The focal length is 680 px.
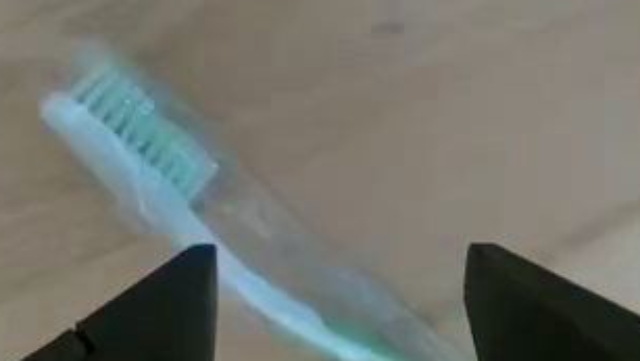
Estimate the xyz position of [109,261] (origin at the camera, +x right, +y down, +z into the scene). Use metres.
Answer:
(-0.044, 0.017, 0.140)

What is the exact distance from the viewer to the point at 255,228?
0.473 ft

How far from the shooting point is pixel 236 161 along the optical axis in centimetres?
13.8

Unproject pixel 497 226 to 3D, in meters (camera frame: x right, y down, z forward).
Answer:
(0.040, 0.010, 0.157)

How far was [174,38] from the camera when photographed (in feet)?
0.415

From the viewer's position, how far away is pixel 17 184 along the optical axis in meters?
0.130

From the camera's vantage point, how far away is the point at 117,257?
0.140 m

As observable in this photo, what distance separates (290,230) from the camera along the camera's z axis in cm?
14.6

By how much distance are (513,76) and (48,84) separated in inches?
3.72

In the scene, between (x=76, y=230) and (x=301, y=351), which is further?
(x=301, y=351)

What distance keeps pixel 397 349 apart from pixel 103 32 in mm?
98

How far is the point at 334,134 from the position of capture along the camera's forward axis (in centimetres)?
14.1

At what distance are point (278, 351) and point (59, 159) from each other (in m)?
0.066

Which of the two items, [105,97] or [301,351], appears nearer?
[105,97]

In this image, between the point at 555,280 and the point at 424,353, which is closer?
the point at 555,280

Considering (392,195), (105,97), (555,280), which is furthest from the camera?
(392,195)

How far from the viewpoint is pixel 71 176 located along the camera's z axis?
5.20 inches

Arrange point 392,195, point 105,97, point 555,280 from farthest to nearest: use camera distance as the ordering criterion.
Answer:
point 392,195 → point 105,97 → point 555,280

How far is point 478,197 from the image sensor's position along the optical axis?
153 millimetres

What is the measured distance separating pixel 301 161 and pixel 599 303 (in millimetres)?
70

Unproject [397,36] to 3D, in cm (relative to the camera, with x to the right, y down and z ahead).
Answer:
(1.5, -2.9, 13.6)

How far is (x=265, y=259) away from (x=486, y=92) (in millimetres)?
59
